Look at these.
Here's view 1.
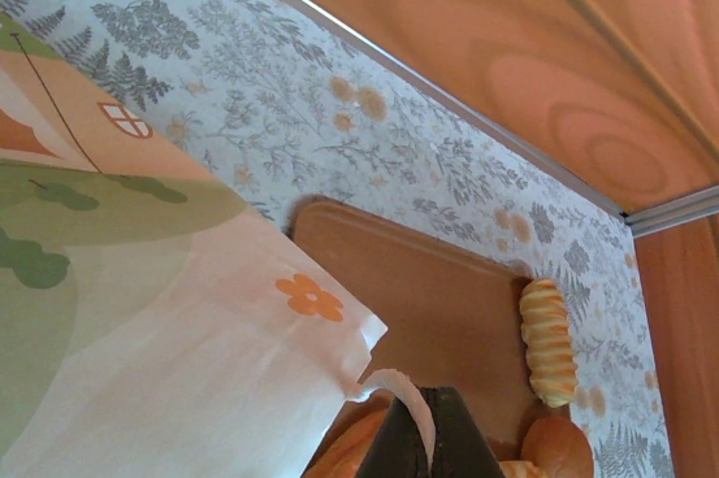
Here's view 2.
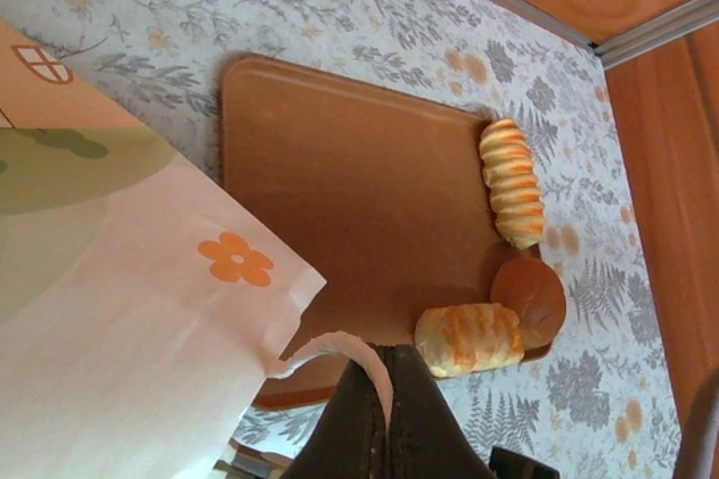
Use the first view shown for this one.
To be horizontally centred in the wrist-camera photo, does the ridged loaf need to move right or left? left
